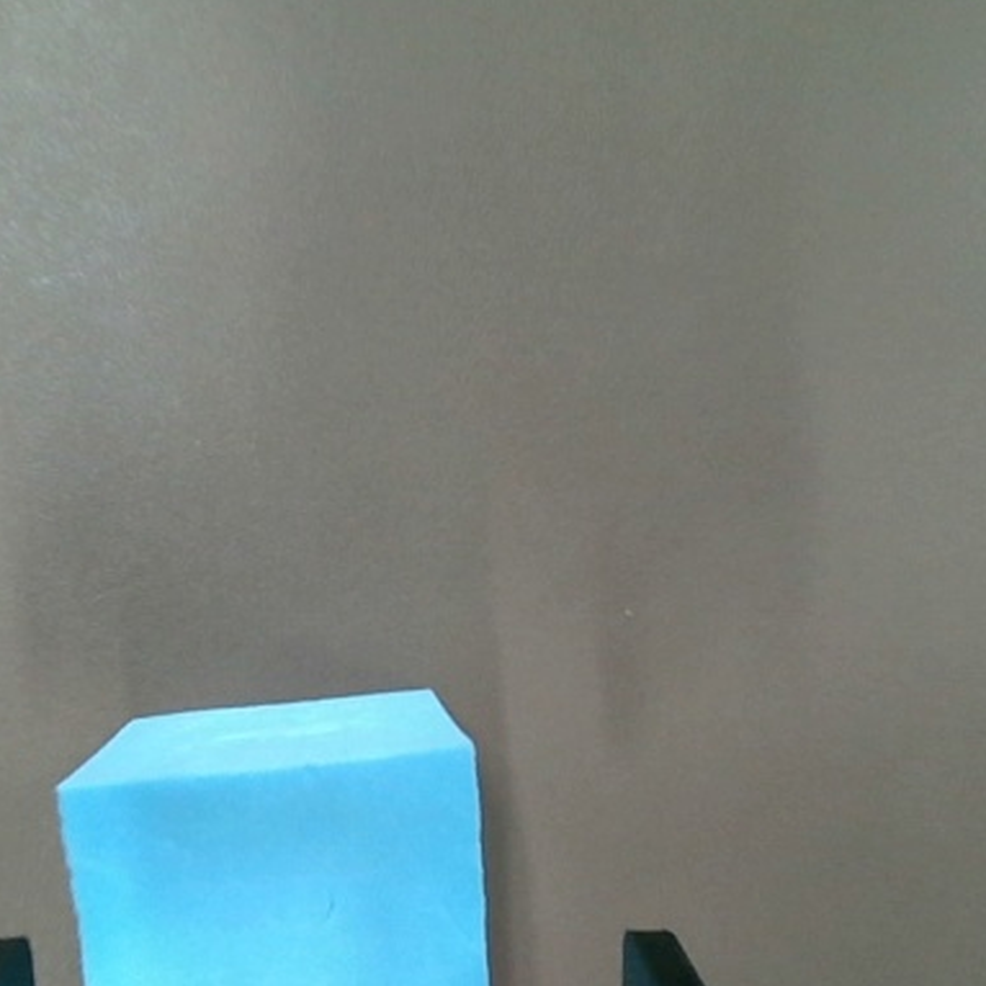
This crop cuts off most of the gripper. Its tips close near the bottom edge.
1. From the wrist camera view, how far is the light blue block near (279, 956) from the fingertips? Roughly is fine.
23 millimeters
